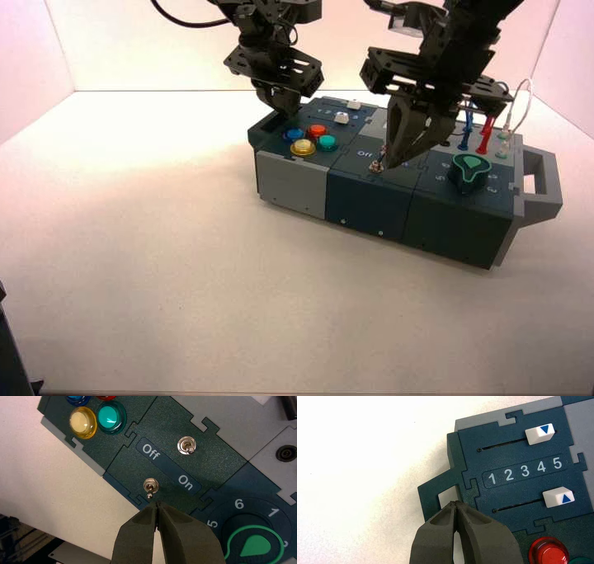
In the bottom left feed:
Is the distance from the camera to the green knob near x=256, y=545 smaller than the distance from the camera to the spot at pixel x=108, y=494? Yes.
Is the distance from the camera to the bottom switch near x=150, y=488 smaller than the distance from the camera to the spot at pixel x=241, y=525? No.
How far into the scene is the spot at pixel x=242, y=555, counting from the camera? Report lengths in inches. About 5.1 in.
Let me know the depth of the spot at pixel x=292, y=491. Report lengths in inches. Depth: 5.0 in.
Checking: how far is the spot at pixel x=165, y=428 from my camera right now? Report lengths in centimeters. Somewhere near 14.2 cm.
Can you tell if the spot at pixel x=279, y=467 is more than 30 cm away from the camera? No.
